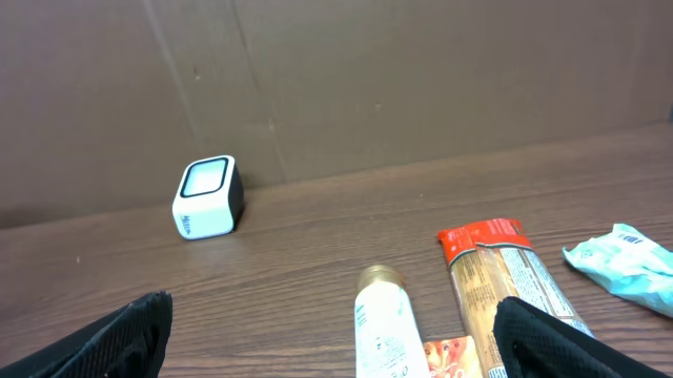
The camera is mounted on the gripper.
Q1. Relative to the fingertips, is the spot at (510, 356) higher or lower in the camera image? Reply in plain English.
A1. The spot at (510, 356) is lower in the camera image.

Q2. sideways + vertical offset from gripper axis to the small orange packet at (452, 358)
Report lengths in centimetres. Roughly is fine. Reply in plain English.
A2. To center the small orange packet at (452, 358) on the tool axis, the gripper moves 8 centimetres to the right and 14 centimetres down.

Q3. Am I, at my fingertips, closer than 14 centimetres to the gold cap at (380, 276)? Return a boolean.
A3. false

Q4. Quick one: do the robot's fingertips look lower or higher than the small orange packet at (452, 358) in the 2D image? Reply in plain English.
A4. In the 2D image, the robot's fingertips appear higher than the small orange packet at (452, 358).

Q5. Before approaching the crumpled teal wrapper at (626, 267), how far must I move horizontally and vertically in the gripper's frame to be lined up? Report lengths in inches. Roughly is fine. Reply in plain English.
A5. The in-plane displacement from the gripper axis to the crumpled teal wrapper at (626, 267) amounts to 9 inches to the right and 4 inches down.

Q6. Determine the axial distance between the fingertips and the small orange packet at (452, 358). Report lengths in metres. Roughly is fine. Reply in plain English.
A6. Along the tool axis, the small orange packet at (452, 358) sits beyond the tool tip by 0.10 metres.

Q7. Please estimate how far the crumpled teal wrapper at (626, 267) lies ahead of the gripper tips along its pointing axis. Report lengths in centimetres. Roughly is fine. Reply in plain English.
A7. The approach-axis offset between the TCP and the crumpled teal wrapper at (626, 267) is 16 centimetres.

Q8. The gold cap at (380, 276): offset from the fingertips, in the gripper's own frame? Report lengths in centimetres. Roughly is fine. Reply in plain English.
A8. The hand-frame displacement from the fingertips to the gold cap at (380, 276) is 4 centimetres to the right, 12 centimetres down and 16 centimetres forward.

